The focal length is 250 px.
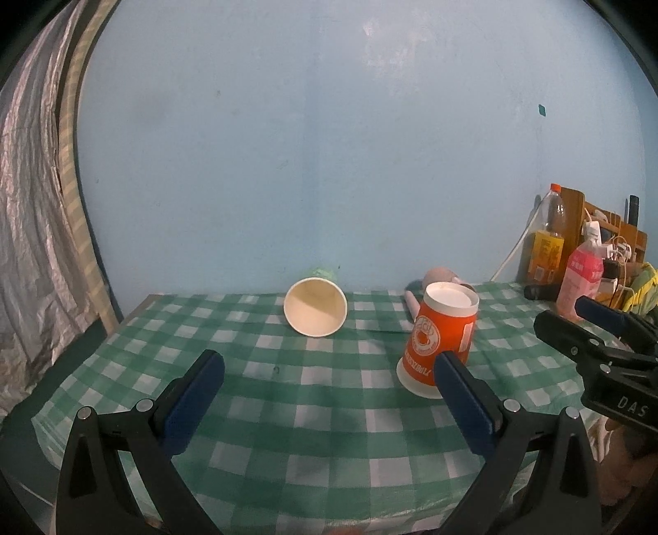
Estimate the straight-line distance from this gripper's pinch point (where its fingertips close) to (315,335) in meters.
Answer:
0.230

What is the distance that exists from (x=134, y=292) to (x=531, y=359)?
0.793 metres

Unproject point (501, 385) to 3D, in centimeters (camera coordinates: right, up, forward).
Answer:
(21.5, -13.3, 23.5)

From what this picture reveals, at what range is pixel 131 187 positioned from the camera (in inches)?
15.30

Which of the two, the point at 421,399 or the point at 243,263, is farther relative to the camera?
the point at 243,263

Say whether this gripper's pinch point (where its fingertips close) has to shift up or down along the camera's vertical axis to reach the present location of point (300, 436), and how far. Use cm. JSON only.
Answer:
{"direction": "down", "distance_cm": 11.2}

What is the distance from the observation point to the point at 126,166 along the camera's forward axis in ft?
1.210

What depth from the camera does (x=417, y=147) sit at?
0.401m

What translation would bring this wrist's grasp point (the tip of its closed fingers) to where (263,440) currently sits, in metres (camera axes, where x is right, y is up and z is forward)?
(-0.058, -0.115, 0.063)

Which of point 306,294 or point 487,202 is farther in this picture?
point 487,202

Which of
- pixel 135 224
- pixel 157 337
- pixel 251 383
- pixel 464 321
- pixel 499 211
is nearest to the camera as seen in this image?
pixel 464 321

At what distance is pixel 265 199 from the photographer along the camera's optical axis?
0.427m

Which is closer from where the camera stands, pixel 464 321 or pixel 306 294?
pixel 464 321

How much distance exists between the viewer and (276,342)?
34.1 centimetres

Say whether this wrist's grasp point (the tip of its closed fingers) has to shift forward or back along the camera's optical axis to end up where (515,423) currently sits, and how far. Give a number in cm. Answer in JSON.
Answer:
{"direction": "back", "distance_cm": 8.0}

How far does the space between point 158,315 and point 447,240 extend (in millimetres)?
583

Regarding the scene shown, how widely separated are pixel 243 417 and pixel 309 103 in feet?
1.537

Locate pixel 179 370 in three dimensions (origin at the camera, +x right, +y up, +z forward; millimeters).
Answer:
(-189, -119, 268)

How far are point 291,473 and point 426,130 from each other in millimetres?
537

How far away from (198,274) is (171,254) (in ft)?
0.240

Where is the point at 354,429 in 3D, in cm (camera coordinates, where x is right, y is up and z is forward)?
(2.6, -14.4, 21.0)

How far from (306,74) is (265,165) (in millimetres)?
188

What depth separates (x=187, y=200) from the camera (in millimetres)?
414

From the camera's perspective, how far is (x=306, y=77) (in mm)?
343

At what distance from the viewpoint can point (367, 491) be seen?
146 millimetres

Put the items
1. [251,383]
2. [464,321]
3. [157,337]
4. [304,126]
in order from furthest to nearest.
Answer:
[304,126] → [157,337] → [251,383] → [464,321]

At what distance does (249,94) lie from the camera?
0.348 m
